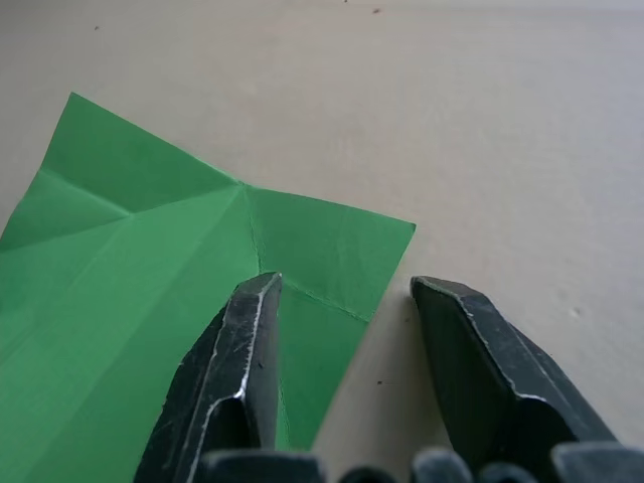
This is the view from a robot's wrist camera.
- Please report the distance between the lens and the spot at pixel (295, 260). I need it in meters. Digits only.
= 0.120
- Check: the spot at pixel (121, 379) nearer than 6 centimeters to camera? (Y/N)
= N
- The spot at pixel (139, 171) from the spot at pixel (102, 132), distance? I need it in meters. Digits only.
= 0.026
